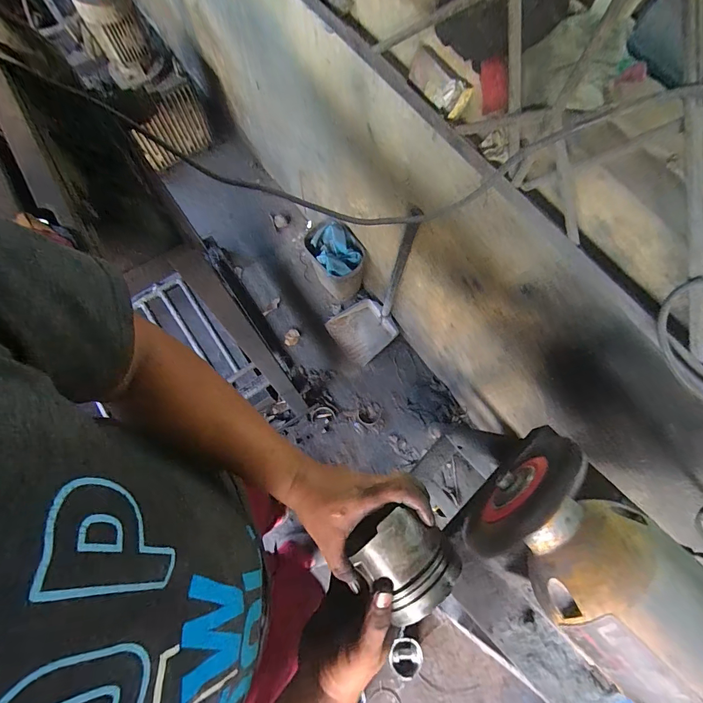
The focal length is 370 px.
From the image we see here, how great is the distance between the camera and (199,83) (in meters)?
1.77

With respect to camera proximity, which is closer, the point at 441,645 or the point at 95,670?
the point at 95,670

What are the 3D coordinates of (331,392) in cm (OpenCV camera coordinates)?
(-7.5, 15.3, 138.4)

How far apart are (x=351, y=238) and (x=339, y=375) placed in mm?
499

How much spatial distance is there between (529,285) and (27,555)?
747 mm

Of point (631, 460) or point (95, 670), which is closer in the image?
point (95, 670)

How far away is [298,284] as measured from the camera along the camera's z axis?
61.09 inches

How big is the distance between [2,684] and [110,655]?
0.167 feet

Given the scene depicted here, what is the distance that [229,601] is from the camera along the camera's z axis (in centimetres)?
27.6

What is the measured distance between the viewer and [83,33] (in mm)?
1305

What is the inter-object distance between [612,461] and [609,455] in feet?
0.05

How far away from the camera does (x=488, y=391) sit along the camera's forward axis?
1.08 m

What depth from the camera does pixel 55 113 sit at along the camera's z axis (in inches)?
20.10

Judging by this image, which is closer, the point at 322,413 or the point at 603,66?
the point at 603,66

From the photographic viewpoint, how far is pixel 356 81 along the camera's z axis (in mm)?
764

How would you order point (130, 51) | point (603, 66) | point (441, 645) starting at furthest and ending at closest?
1. point (130, 51)
2. point (441, 645)
3. point (603, 66)

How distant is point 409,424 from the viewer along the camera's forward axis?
52.45 inches

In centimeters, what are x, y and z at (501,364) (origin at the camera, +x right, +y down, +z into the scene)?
(38.0, 3.2, 94.8)

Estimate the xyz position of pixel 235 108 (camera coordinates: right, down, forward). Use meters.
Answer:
(-0.496, -1.038, 1.597)

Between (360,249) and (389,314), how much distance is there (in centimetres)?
26.8

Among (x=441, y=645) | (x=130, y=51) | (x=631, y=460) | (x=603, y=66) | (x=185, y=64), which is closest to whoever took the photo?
(x=603, y=66)

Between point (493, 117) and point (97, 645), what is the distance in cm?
66.7

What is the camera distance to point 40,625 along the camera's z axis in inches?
6.10
